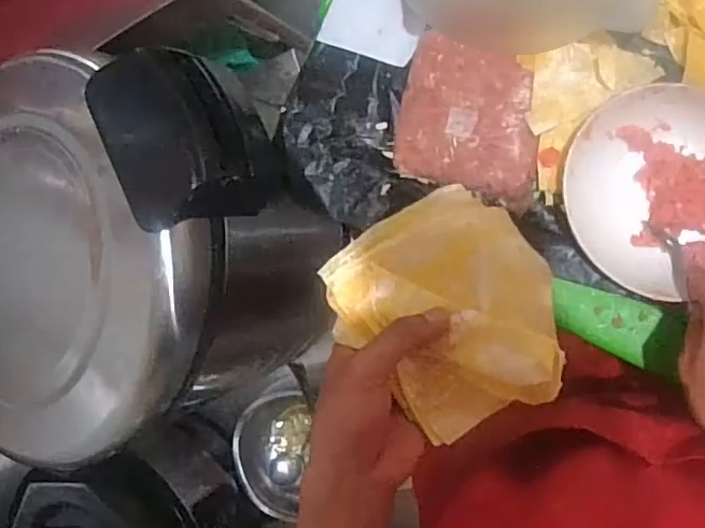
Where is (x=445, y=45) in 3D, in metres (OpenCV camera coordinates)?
(0.072, -0.193, 0.551)

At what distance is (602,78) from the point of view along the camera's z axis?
50.1cm

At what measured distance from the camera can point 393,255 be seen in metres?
0.408

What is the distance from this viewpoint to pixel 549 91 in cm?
51.4

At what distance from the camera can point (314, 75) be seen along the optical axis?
0.587 metres

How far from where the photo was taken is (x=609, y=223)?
1.661 feet

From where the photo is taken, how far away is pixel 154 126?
465 mm

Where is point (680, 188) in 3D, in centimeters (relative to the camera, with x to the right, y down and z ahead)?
(25.8, -7.2, 48.6)

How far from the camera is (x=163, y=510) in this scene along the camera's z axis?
27.05 inches

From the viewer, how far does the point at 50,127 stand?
0.502 metres

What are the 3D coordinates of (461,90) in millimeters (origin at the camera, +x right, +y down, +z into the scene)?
(85, -148, 541)

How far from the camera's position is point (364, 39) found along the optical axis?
57.7 centimetres
